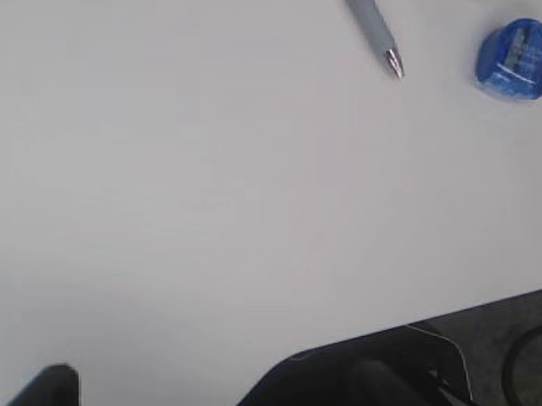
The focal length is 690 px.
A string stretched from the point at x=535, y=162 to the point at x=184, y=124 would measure 199 mm.
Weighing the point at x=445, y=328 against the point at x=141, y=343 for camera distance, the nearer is the point at x=141, y=343.
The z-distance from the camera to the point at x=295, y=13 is 374 mm.
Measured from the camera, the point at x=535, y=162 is 407 mm away.
